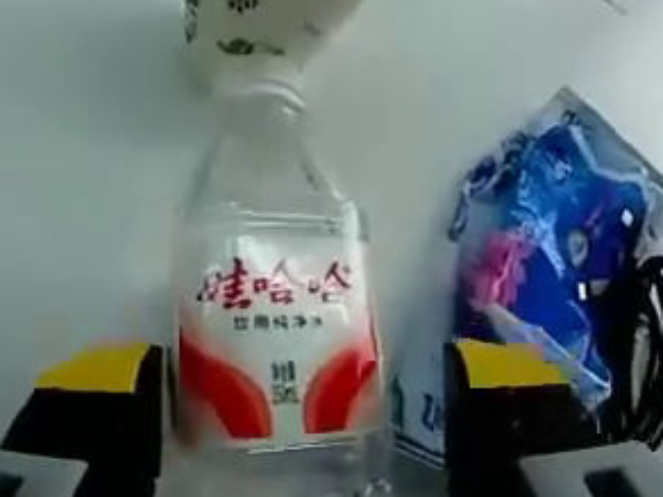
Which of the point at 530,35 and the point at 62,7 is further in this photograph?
the point at 530,35

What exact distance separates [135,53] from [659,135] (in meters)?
0.371

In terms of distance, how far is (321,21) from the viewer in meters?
0.134

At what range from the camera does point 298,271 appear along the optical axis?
11.1 centimetres

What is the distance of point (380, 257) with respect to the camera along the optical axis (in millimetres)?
185

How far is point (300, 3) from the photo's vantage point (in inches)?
4.86

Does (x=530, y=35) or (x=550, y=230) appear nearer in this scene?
(x=550, y=230)

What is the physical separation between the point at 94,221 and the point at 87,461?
0.101 meters

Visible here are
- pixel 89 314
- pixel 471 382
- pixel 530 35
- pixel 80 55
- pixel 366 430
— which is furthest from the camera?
pixel 530 35

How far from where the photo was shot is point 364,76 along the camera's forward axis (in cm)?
21.2

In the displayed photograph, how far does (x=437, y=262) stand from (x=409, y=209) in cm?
2.5

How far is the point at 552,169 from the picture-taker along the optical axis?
210mm

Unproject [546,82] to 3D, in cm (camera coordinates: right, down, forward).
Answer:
(13.7, -9.7, 26.7)

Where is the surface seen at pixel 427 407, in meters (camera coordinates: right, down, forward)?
(0.031, 0.053, 0.150)

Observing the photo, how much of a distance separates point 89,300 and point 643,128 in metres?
0.369

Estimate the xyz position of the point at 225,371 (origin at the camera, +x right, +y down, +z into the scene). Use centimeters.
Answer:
(-2.2, 2.7, 10.1)

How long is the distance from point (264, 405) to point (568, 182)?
0.585ft

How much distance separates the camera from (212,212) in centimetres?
11.7

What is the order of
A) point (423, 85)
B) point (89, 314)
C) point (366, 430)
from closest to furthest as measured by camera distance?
1. point (366, 430)
2. point (89, 314)
3. point (423, 85)

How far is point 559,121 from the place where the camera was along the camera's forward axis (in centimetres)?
22.2

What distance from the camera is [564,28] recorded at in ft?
1.001

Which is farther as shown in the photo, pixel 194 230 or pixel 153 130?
pixel 153 130

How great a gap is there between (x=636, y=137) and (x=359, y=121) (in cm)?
23.1
